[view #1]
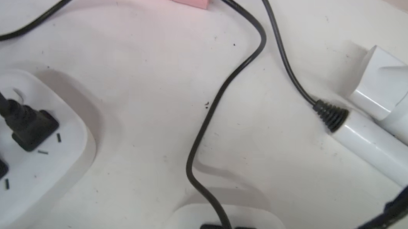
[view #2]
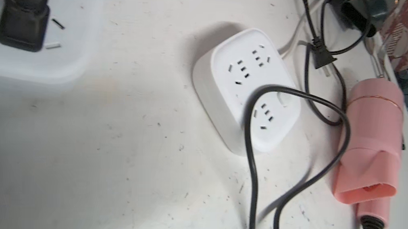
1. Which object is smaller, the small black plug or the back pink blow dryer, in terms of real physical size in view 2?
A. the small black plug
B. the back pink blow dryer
A.
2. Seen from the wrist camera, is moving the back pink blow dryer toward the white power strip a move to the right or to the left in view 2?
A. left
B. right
A.
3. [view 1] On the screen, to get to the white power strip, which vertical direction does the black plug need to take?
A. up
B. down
B.
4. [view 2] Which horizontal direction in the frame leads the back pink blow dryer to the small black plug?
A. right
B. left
B.
